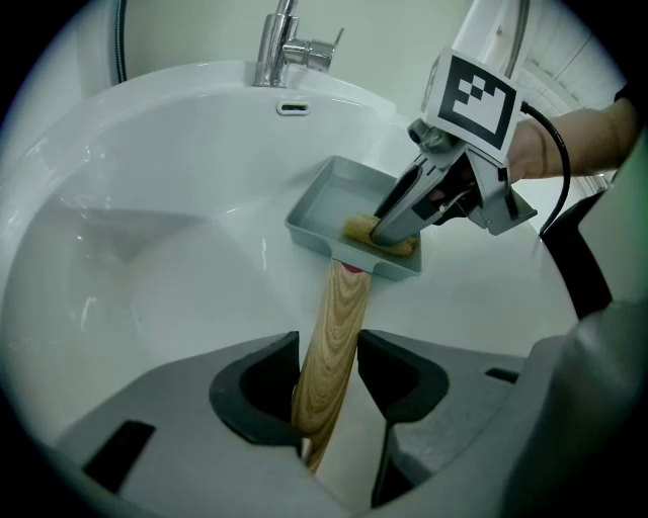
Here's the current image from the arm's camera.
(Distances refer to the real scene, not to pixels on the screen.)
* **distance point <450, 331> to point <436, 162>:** 209 mm.
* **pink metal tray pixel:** Not visible.
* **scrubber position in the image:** <361, 230>
